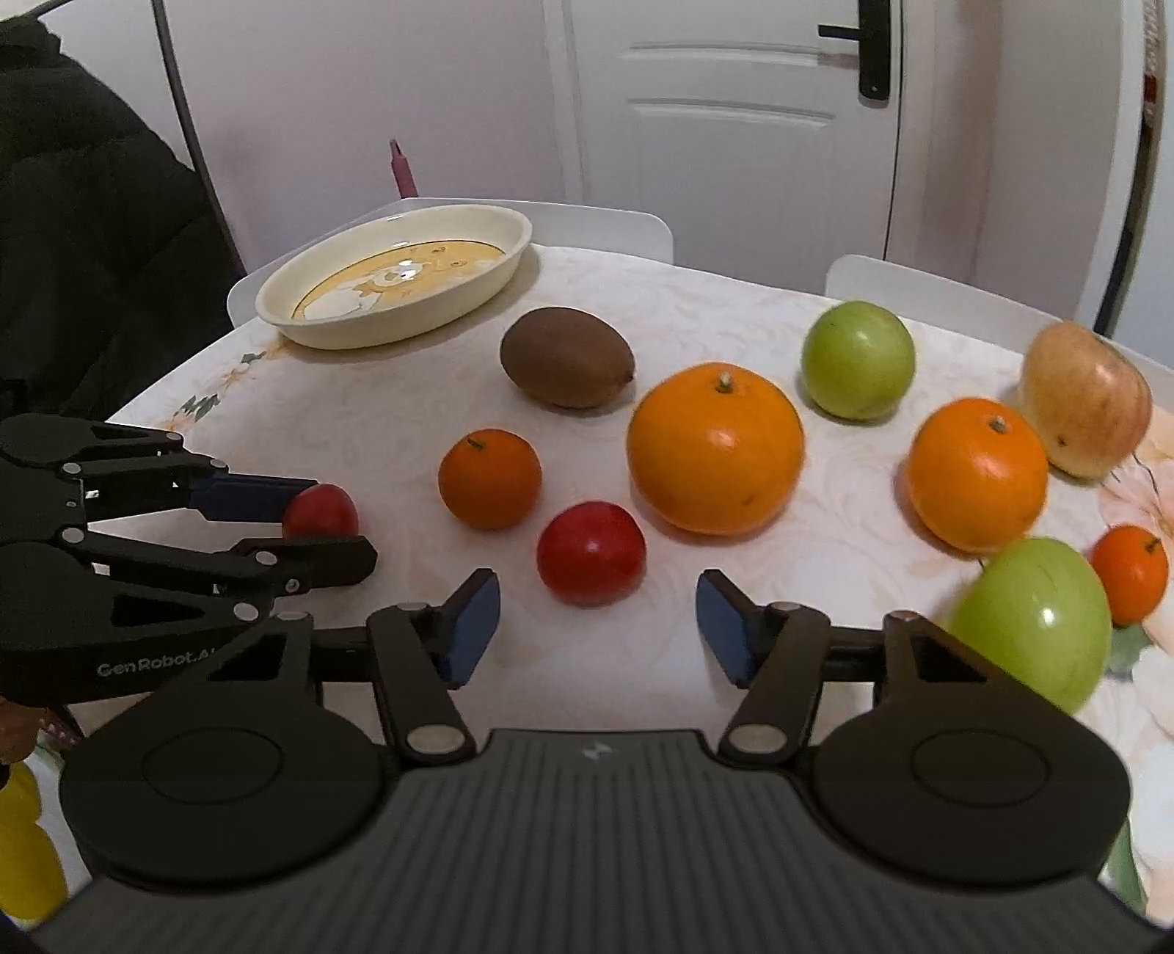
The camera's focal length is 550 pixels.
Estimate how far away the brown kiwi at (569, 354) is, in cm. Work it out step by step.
True span ~ 4.5 cm
Edge pixels: (541, 401), (593, 315)
Apparent span = sqrt((593 - 541)**2 + (401 - 315)**2) = 100 px
Depth = focal length * true span / apparent span = 550 * 4.5 / 100 = 24.8 cm
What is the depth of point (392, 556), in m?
0.190
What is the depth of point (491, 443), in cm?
18.6
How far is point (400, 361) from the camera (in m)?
0.294
